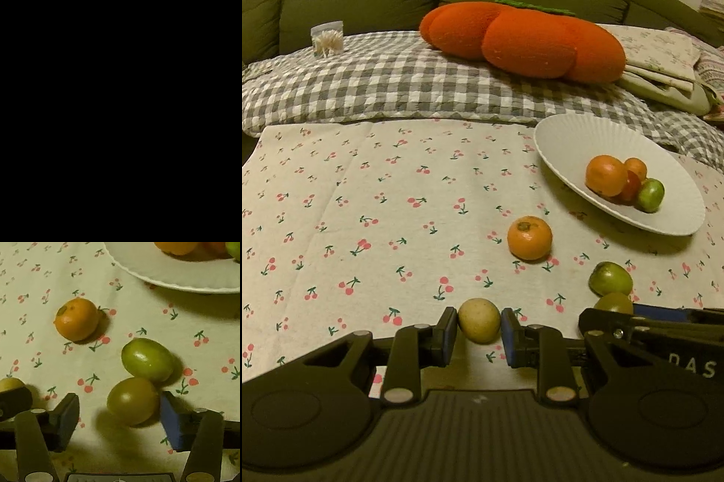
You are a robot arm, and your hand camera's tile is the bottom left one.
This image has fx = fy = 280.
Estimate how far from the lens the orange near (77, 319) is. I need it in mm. roughly 209 millimetres
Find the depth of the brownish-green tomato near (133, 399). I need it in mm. roughly 156 millimetres
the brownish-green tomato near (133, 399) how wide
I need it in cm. roughly 2.9 centimetres
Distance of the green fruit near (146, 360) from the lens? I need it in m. roughly 0.169 metres
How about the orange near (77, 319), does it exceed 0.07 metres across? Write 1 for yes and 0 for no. 0
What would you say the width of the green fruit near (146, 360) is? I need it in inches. roughly 0.9 inches
